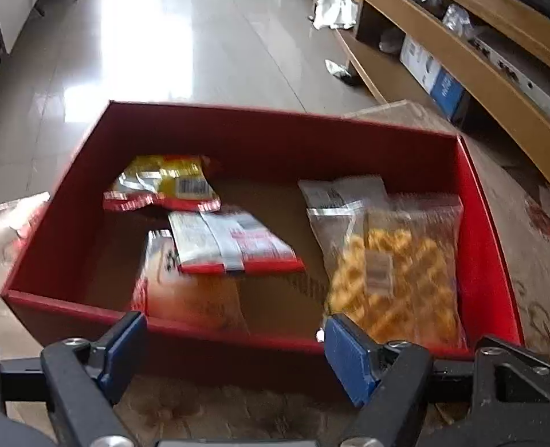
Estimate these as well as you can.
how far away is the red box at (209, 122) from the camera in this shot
About 306 millimetres
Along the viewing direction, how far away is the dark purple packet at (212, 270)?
Not in this picture
